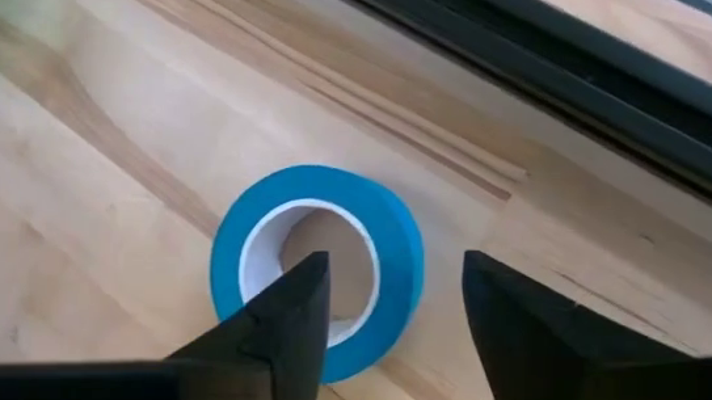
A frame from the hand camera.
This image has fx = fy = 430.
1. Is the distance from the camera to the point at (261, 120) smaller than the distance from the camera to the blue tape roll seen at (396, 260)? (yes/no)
No.
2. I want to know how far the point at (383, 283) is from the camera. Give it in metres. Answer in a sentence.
The point at (383, 283) has a depth from the camera of 0.118 metres.
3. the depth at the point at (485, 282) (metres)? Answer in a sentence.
In this image, the depth of the point at (485, 282) is roughly 0.089 metres.
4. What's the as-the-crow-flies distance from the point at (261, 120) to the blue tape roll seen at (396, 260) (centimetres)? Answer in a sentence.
The estimated distance from the blue tape roll seen at (396, 260) to the point at (261, 120) is 7.0 centimetres.
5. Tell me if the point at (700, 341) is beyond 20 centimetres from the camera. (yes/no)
No.
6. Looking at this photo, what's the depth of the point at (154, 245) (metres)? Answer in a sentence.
The point at (154, 245) has a depth from the camera of 0.160 metres.
